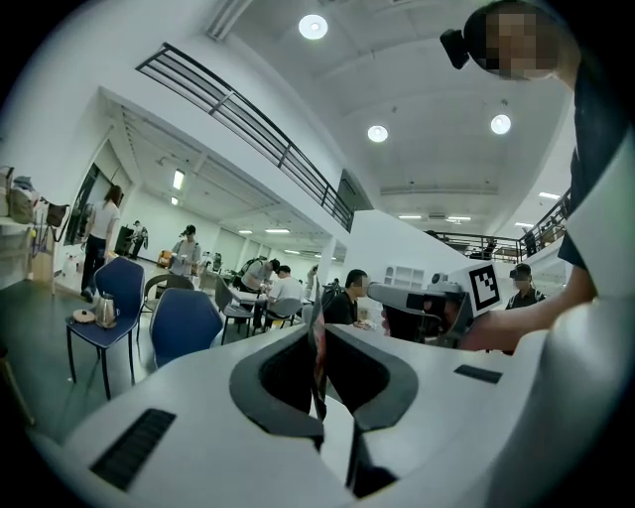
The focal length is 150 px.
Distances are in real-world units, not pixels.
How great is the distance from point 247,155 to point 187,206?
208.04 inches

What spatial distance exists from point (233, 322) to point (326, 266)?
302.8 centimetres

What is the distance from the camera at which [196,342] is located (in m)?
0.751

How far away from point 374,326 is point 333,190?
13.722 ft

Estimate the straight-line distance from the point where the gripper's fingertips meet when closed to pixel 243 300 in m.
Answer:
2.827

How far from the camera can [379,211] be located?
196.06 inches

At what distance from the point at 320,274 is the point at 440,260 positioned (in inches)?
137.67

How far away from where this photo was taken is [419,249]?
382.4 centimetres

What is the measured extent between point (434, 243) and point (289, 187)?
4.147 meters

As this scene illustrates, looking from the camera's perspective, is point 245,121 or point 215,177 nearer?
point 245,121

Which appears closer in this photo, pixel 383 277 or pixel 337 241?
pixel 383 277

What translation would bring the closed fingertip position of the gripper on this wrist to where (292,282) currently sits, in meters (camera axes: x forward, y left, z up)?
(2.176, 0.398, -0.409)

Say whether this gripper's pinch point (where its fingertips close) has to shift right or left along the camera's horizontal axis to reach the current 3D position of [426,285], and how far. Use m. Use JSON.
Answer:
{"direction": "right", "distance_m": 2.866}

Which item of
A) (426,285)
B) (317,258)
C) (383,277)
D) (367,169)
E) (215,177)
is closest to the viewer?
(215,177)

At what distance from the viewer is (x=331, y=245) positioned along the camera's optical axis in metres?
4.768

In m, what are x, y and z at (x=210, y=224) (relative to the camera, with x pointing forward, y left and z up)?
(6.007, 4.896, 1.287)

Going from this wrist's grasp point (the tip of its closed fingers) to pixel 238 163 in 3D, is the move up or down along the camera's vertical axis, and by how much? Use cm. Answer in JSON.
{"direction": "up", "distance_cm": 154.5}

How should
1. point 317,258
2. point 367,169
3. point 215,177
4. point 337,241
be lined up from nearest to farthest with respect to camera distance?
point 215,177 < point 337,241 < point 367,169 < point 317,258

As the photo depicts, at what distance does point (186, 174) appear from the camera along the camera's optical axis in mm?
2847

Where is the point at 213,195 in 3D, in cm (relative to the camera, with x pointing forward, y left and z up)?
(397.4, 322.2, 177.0)

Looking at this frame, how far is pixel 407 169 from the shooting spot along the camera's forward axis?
217.92 inches

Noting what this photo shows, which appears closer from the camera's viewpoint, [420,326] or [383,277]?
[420,326]

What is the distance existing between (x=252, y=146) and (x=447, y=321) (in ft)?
10.624

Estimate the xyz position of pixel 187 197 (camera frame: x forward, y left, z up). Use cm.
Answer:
(440.5, 489.0, 205.9)

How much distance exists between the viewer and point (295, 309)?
2205mm

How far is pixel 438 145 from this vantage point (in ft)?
12.653

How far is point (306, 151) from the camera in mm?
3619
